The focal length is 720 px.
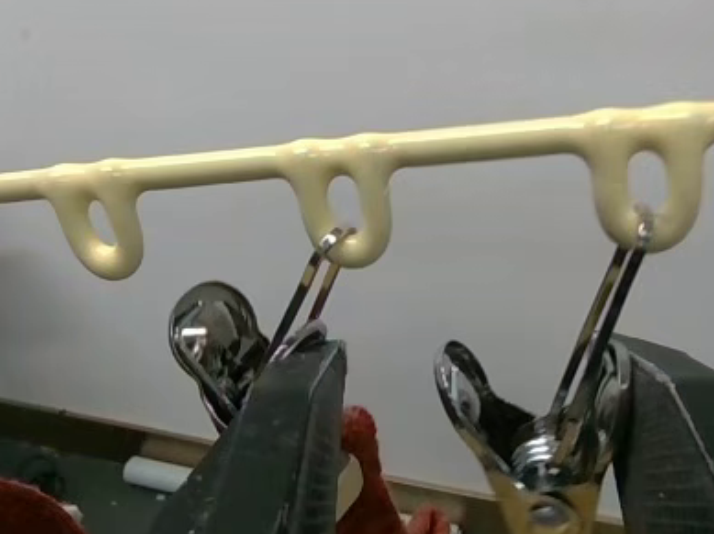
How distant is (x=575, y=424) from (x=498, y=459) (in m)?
0.014

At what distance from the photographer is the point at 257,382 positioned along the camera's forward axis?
8.8cm

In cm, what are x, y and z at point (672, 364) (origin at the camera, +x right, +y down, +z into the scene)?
(3.9, 1.2, 8.6)

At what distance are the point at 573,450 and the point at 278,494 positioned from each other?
0.047 m

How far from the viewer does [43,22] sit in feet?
2.685

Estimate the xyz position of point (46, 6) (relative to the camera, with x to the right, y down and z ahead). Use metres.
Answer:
(-0.337, -0.284, 0.810)

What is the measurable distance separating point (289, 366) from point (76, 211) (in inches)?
2.65

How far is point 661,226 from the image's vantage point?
10.4cm

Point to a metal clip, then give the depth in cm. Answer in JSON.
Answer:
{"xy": [544, 478], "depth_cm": 9.7}

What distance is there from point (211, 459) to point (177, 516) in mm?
12

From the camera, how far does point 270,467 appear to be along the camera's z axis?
7.0cm

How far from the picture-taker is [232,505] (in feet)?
0.218

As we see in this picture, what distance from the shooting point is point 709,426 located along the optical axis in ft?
0.234

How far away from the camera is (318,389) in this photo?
0.262 ft

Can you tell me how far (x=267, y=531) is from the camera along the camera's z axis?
0.203ft
